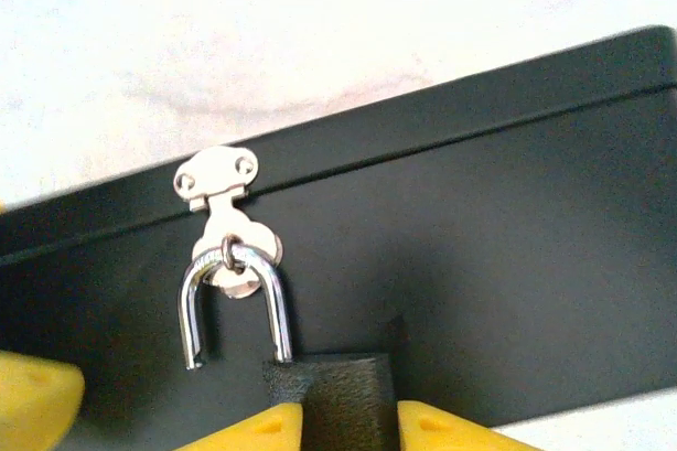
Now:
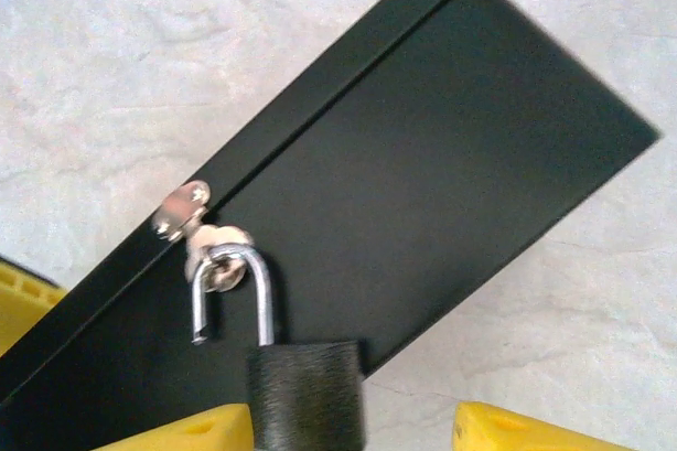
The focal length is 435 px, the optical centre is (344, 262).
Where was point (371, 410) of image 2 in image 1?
hidden
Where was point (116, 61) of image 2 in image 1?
out of view
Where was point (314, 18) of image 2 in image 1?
out of view
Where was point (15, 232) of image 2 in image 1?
out of view
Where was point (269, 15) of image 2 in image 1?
out of view
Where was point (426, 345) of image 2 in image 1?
hidden
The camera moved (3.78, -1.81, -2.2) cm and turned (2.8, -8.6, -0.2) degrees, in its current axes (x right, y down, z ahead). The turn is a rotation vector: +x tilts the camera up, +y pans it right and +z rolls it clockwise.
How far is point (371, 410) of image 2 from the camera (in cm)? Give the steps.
Match in image 1: hidden, so can't triangulate
Depth by eye ~ 29.1 cm
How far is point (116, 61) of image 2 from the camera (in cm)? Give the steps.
Match in image 1: out of view, so can't triangulate
Depth by eye ~ 39.4 cm
